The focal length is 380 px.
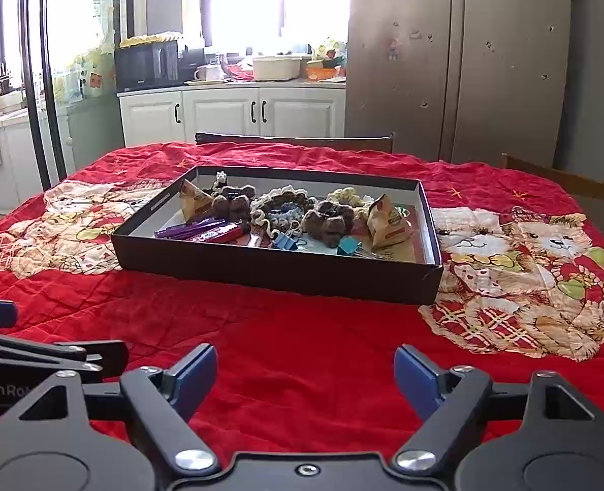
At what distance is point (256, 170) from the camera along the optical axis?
0.520 metres

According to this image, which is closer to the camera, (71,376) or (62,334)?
(71,376)

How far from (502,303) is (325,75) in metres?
1.789

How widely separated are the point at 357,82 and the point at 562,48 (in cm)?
88.2

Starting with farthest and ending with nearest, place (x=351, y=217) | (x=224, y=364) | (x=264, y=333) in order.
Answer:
(x=351, y=217) → (x=264, y=333) → (x=224, y=364)

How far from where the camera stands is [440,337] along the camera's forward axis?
0.283 m

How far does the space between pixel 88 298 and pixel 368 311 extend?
26.7cm

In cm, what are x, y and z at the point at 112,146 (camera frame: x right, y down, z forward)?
(-121.3, -64.4, 215.4)

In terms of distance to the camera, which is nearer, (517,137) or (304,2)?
(517,137)

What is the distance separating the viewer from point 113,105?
6.766ft

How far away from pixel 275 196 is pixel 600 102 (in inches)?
53.38

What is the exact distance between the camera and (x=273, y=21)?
2028 mm

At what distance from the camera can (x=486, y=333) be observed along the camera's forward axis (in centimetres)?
28.1

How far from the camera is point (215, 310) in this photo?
12.46 inches

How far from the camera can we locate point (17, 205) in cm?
228.7

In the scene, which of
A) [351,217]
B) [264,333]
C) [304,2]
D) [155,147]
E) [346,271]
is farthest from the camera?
[304,2]

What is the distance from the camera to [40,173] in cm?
162.7

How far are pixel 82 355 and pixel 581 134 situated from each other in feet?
5.436

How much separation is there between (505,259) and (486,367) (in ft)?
0.585

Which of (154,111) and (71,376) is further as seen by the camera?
(154,111)

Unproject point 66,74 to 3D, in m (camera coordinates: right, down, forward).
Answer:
(-1.342, -0.983, 1.690)

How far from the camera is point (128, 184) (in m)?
0.591

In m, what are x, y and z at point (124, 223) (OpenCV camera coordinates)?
(-0.191, -0.024, 0.375)
